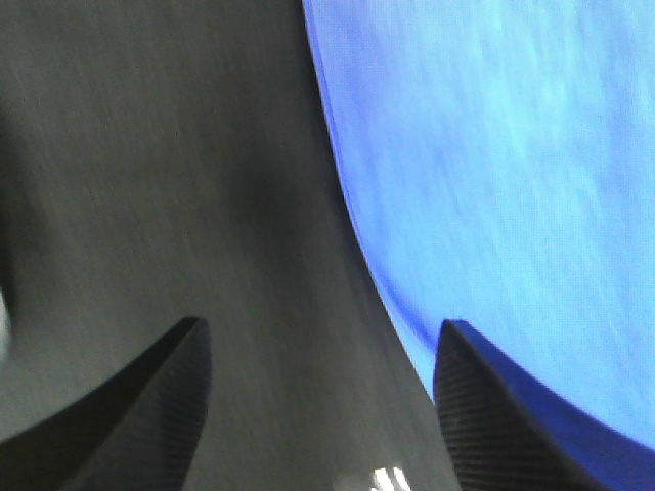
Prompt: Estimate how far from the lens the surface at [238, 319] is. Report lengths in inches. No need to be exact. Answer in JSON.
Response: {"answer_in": 12}

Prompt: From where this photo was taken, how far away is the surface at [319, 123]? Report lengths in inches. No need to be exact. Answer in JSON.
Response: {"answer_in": 11}

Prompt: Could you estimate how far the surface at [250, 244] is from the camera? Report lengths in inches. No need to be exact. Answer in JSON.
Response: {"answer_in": 11}

